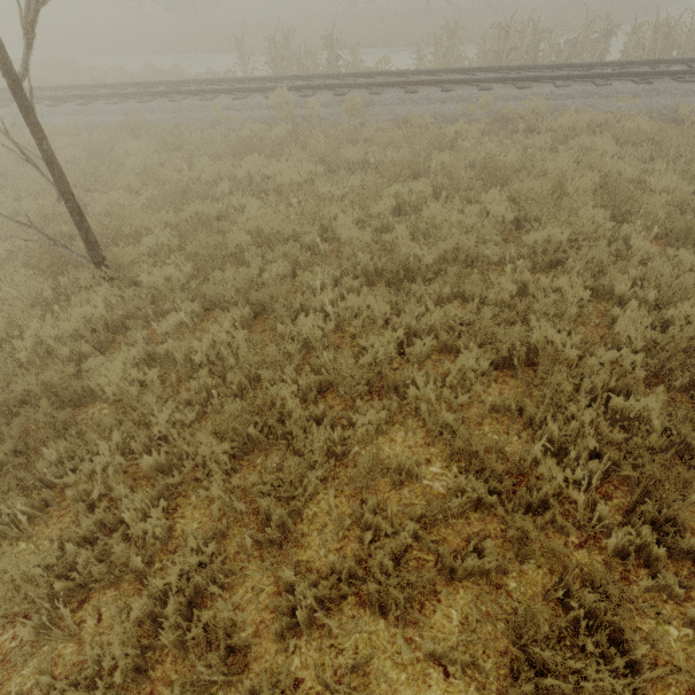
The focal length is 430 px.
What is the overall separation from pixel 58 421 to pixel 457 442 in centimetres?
367

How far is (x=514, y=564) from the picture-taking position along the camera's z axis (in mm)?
3113

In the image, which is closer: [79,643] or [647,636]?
[647,636]

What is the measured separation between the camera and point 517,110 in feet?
35.7

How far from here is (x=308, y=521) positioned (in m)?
3.52

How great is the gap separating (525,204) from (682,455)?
15.5 ft

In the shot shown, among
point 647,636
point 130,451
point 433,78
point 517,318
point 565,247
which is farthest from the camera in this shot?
point 433,78

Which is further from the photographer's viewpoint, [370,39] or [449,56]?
[370,39]

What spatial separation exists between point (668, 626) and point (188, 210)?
26.0ft

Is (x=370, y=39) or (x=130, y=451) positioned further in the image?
(x=370, y=39)

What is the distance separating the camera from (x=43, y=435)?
407 cm

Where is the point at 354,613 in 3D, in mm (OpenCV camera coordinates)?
(49, 1822, 2804)

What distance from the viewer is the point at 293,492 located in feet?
11.6

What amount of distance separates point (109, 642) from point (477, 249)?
19.1 ft

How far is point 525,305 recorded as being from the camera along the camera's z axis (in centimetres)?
489

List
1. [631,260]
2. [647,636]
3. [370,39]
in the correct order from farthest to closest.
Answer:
[370,39], [631,260], [647,636]

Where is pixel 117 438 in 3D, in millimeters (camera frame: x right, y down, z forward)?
(-1957, 791, 3688)

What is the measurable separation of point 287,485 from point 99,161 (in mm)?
10342

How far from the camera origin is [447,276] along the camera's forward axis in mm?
5480

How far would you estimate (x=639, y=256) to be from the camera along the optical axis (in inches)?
226

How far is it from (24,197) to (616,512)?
11218 mm

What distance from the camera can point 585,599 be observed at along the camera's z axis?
260 centimetres

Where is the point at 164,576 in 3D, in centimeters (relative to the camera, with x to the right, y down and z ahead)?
(-127, 161, 294)
